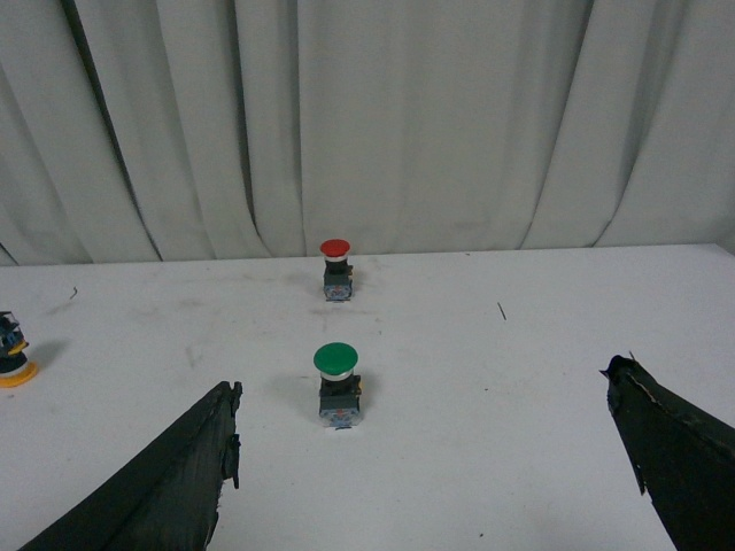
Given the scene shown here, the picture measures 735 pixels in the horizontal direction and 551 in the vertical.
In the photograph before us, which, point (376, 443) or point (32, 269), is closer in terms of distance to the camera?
point (376, 443)

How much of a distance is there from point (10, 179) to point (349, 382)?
573 millimetres

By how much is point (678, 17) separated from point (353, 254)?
0.494 meters

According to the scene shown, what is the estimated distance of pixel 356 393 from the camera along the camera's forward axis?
405mm

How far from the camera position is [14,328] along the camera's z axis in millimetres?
469

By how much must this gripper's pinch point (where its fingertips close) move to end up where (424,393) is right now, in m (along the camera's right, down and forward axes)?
(0.048, 0.090, 0.357)

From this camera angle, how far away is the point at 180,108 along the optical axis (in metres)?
0.551

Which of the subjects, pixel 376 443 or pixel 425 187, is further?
pixel 425 187

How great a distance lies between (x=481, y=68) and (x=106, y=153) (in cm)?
49.0

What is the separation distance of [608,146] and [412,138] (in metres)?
0.257

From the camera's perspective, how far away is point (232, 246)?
27.07 inches

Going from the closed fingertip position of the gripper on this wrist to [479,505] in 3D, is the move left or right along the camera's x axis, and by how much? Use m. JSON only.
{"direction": "right", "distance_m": 0.079}

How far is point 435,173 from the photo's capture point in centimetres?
62.4

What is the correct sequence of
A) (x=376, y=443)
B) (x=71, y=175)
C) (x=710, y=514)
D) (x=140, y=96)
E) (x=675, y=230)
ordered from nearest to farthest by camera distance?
(x=710, y=514)
(x=376, y=443)
(x=140, y=96)
(x=71, y=175)
(x=675, y=230)

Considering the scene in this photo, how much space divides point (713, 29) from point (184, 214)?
695 millimetres

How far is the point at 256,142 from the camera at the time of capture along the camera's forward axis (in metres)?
0.587

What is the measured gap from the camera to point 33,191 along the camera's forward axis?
63.1cm

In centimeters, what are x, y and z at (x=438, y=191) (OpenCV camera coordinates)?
(9.8, -12.6, 64.0)

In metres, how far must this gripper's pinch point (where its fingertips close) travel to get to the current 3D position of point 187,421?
0.044

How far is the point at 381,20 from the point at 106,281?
0.515 metres

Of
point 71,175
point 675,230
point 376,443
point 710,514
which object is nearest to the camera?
point 710,514

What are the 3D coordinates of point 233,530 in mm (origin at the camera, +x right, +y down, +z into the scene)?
(-101, 188, 341)

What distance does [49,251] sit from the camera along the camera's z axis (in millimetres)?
694

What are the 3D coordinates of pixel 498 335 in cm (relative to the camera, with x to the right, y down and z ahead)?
(15.2, 6.4, 53.2)

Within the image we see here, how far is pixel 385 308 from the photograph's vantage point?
0.585 m

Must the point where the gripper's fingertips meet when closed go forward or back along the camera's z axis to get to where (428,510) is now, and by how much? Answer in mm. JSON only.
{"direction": "forward", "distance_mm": 251}

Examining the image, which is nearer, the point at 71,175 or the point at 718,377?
the point at 718,377
